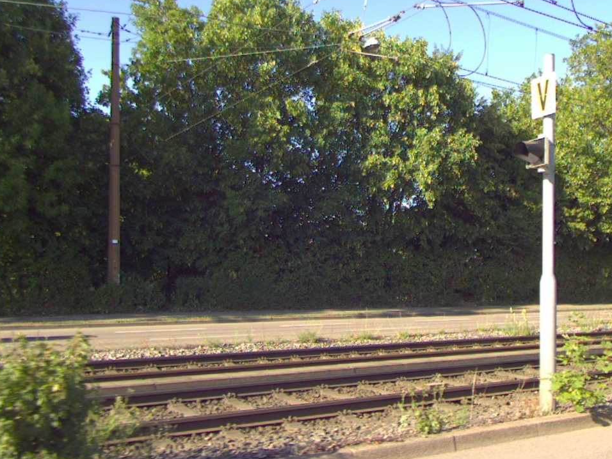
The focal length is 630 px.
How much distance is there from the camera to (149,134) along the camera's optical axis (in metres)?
32.8

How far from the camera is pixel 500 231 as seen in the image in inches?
1448

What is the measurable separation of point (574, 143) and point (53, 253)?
101ft

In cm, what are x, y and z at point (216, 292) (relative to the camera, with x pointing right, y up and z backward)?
(-396, -270, -2782)

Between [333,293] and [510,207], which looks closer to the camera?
[333,293]

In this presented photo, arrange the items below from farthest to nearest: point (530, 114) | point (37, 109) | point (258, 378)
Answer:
point (37, 109), point (258, 378), point (530, 114)

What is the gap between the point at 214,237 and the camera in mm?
29347

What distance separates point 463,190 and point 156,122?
53.5 feet

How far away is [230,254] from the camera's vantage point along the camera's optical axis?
28686mm

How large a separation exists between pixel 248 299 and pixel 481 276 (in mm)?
15459

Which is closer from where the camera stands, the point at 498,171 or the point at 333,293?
the point at 333,293

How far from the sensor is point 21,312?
74.7ft

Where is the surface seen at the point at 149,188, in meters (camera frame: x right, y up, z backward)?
(-6.97, 1.73, -28.28)

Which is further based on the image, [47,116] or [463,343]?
[47,116]

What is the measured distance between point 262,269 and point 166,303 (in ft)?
15.2

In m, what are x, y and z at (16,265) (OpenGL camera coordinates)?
(-11.38, -1.39, -24.87)

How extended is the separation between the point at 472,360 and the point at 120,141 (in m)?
21.0

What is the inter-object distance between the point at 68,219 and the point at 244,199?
7371 mm

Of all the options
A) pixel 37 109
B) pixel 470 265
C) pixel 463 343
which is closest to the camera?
pixel 463 343

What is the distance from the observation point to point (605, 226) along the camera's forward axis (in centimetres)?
3990

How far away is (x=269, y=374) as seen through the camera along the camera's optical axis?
853 cm

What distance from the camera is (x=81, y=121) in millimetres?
26505

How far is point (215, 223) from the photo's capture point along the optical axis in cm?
2868
